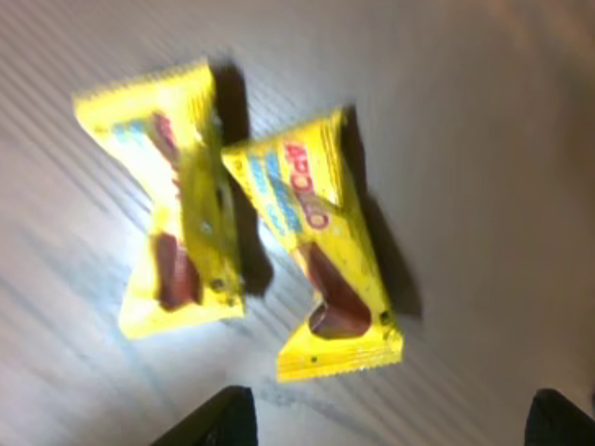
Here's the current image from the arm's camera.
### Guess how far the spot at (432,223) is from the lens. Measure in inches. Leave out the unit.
9.0

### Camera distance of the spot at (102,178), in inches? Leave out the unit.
10.6

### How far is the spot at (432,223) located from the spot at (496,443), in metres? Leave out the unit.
0.117

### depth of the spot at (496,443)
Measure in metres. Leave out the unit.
0.248

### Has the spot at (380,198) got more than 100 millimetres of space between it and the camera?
yes

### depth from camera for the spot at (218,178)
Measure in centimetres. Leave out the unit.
23.7

